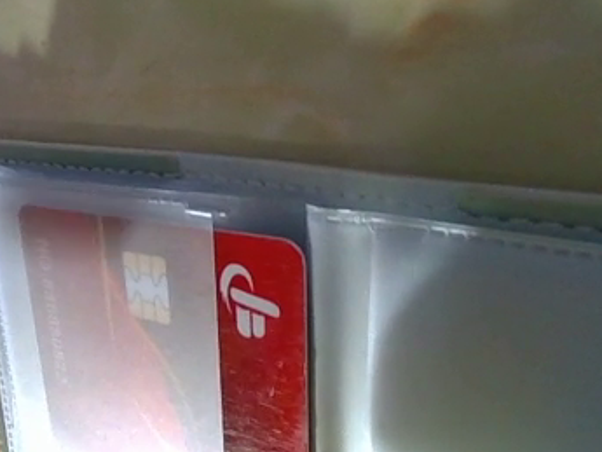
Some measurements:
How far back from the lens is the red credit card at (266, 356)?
About 100 mm

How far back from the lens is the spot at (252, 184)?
About 99 mm

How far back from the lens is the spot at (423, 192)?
About 86 mm

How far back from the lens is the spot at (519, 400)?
About 87 mm

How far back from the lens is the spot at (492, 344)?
About 86 mm

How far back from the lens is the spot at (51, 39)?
About 112 mm

